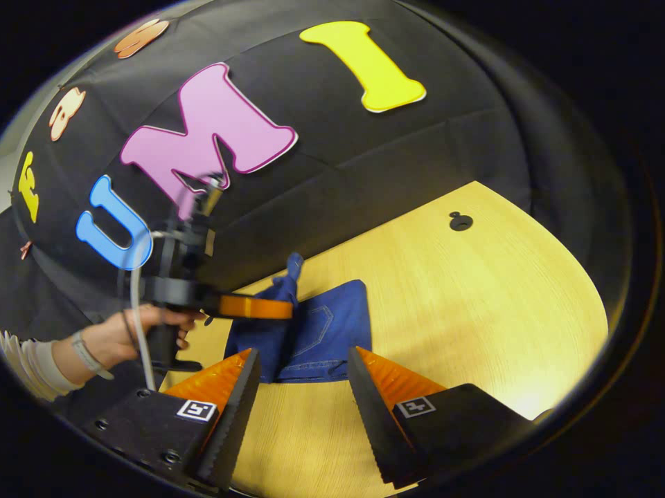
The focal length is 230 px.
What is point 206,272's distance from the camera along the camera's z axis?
60.8cm

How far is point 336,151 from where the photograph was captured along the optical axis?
436 mm

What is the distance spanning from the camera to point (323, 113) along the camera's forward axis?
1.246 ft

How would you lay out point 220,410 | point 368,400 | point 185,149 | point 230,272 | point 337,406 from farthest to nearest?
point 230,272 → point 185,149 → point 337,406 → point 368,400 → point 220,410

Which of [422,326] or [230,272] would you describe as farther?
[230,272]

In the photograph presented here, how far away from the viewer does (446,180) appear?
51.6cm

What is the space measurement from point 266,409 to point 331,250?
47.8 centimetres

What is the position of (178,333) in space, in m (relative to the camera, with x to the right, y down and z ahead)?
(-0.185, 0.119, 0.204)

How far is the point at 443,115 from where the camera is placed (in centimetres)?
39.7

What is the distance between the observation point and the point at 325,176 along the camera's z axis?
47.3cm

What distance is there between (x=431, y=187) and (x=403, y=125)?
197 millimetres

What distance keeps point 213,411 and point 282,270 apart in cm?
60.2

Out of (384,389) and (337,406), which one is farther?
(337,406)

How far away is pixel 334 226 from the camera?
1.872ft

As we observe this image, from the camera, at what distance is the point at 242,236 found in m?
0.55

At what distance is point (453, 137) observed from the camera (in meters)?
0.44

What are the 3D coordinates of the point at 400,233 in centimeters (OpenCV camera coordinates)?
(16.8, -4.3, 52.2)

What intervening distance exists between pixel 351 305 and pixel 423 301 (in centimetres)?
13.2

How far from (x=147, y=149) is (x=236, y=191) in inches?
10.70

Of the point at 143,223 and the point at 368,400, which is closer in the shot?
the point at 368,400

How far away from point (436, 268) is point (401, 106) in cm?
39.9

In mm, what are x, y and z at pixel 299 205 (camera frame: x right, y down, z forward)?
(-76, -119, 513)

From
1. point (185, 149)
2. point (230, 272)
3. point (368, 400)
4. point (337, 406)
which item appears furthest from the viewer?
point (230, 272)
